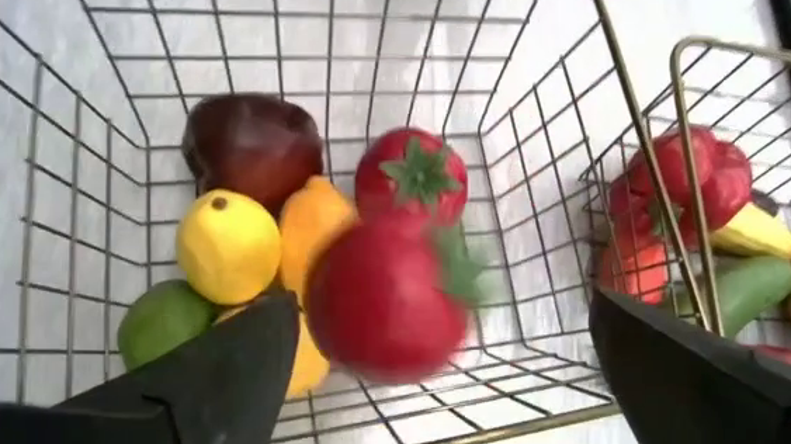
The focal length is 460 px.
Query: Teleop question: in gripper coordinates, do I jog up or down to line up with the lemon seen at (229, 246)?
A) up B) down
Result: B
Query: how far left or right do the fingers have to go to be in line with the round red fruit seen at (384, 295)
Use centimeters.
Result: left 1.6cm
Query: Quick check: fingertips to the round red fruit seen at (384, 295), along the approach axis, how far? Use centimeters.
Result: 2.1cm
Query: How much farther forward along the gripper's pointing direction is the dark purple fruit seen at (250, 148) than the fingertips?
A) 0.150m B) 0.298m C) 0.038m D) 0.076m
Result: A
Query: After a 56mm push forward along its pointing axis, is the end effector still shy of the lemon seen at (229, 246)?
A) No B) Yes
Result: B
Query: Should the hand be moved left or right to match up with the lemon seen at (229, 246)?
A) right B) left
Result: B
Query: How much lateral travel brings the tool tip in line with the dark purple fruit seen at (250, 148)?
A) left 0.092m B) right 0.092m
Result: A
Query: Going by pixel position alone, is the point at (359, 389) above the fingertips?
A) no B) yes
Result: A
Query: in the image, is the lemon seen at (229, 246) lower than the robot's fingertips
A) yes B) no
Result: B
